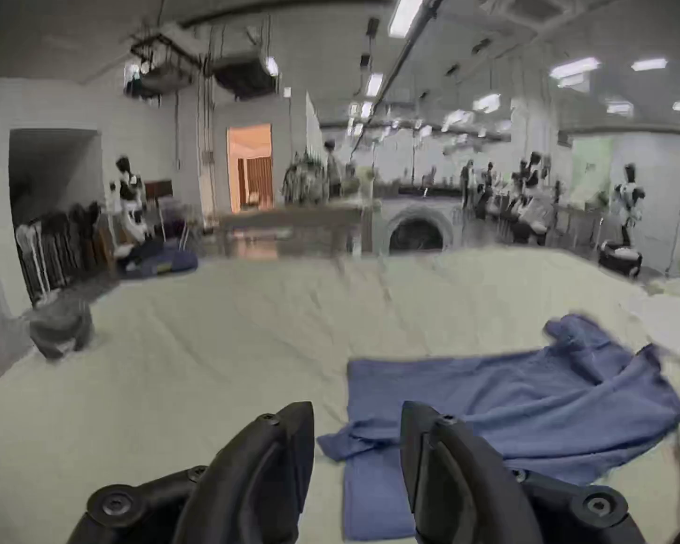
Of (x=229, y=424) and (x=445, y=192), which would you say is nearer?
(x=229, y=424)

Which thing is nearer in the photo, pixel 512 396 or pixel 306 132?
pixel 512 396

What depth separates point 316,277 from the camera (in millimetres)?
808

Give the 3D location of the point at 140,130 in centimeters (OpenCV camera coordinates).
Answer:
(-403.4, -289.2, 397.6)

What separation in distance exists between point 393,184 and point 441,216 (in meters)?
0.35

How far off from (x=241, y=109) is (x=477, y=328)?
690.9 cm

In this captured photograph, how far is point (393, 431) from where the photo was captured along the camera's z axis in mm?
284

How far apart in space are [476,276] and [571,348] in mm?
434

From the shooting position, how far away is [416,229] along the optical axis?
5.203 ft

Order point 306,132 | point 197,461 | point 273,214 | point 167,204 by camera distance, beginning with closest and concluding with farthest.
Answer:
point 197,461 < point 273,214 < point 167,204 < point 306,132

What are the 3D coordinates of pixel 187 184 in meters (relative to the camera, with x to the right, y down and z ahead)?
(-3.410, -1.990, 5.203)

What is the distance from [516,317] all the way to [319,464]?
20.49 inches

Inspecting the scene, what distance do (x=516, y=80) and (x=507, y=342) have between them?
784.7 centimetres

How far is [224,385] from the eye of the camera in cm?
36.1

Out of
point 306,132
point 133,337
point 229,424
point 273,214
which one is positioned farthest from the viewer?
point 306,132

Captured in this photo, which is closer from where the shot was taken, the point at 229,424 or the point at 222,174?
the point at 229,424

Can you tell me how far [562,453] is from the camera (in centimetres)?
19.9

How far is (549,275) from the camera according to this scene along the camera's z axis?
761mm

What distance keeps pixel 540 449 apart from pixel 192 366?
1.750 ft

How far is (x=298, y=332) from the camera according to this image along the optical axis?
1.667 feet

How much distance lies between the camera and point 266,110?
18.008 feet

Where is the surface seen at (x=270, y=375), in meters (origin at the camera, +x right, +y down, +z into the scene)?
(-0.110, 0.161, 0.389)

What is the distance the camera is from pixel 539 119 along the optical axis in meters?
4.70
